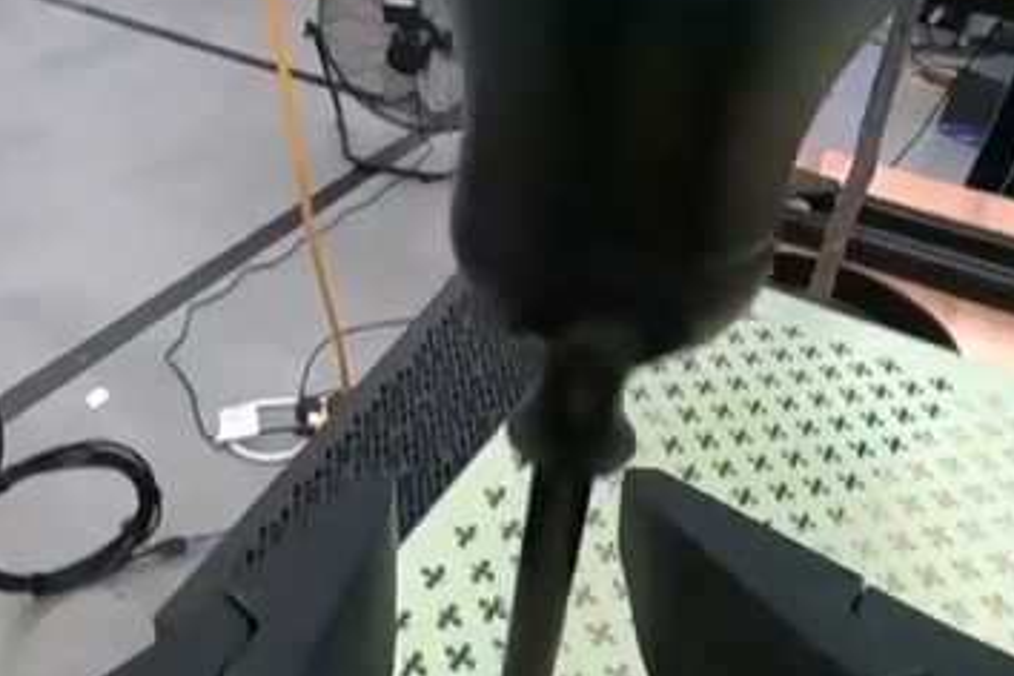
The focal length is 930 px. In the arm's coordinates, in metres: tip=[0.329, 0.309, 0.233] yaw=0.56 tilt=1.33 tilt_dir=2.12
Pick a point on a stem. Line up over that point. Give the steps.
Stem: pixel (537, 591)
Spot straight below the gripper: below the image
Gap right in the image ≈ 0.002 m
Gap up in the image ≈ -0.018 m, after correcting for the viewing angle (in raw pixels, the point is above the landing spot)
Image right, in the arm's axes = (cos(yaw), sin(yaw)) = (cos(0.56), sin(0.56)) = (0.847, 0.531)
Image up, in the arm's axes = (-sin(yaw), cos(yaw)) = (-0.531, 0.847)
Move = gap right × image right + gap up × image up = 0.002 × (0.847, 0.531) + (-0.018) × (-0.531, 0.847) = (0.011, -0.014) m
Goal = tip + move = (0.329, 0.309) + (0.011, -0.014) = (0.340, 0.295) m
Distance to move = √(0.011² + (-0.014)²) = 0.018 m
Lined up before moving (within 0.02 m)? 0.018 < 0.02, so yes
